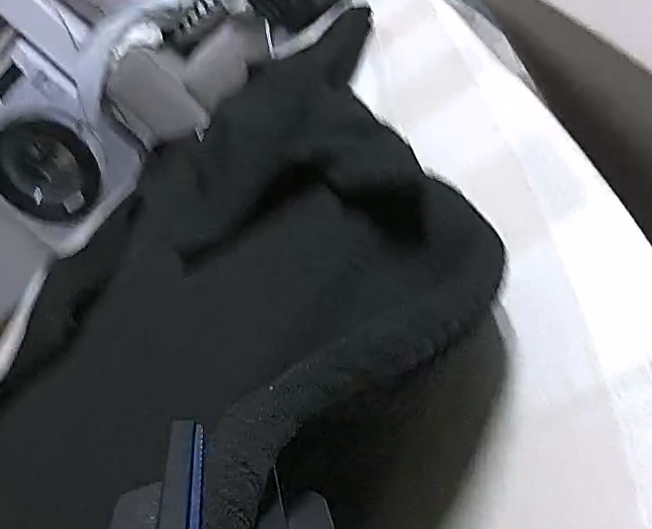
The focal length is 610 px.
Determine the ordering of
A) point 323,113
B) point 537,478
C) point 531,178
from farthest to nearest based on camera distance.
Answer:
point 323,113
point 531,178
point 537,478

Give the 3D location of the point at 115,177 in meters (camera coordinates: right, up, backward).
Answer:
(-0.891, 0.381, -2.479)

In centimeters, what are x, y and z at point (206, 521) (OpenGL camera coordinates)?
(-1.8, -4.1, -9.0)

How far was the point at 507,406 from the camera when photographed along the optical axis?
20.7 centimetres

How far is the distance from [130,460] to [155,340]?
0.102 meters

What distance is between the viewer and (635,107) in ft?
0.746

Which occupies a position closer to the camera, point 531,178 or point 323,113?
point 531,178

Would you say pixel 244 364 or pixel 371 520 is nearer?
pixel 371 520

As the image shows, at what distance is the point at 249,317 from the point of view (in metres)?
0.354

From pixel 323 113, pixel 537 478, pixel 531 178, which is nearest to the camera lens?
pixel 537 478

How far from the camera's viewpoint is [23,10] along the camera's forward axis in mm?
2071

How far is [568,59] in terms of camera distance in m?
0.286

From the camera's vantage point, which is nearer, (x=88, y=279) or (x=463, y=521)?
(x=463, y=521)

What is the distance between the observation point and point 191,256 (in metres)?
0.472

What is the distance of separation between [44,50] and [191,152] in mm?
1952

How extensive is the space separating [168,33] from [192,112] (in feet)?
1.061

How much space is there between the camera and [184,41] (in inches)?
81.40

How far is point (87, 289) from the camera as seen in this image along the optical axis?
0.573m

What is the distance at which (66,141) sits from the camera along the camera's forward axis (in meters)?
2.285

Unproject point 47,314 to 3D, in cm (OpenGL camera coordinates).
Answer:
(-29.2, -5.3, -59.5)

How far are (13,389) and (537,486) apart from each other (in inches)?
20.85

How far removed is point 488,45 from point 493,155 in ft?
0.441

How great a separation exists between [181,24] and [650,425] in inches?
85.21
